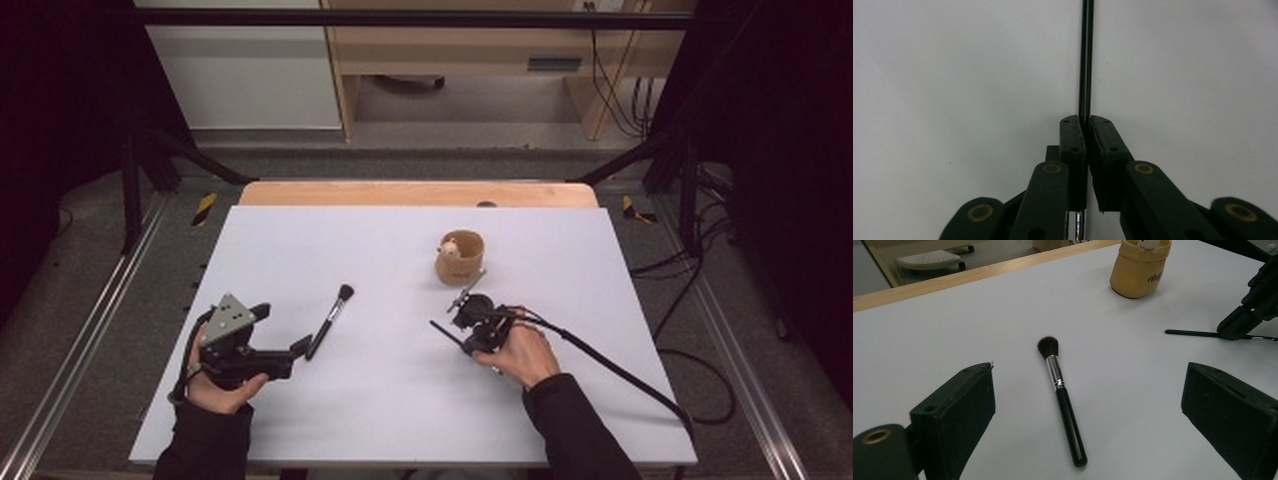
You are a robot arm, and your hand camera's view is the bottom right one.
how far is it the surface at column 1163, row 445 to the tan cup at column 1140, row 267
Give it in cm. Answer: 25 centimeters
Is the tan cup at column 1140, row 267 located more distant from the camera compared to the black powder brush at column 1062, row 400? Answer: yes
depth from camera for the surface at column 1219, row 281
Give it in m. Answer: 0.40 meters
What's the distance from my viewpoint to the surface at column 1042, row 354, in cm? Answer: 25 centimeters
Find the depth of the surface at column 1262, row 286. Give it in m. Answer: 0.25 meters
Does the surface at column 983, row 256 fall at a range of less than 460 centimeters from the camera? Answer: yes
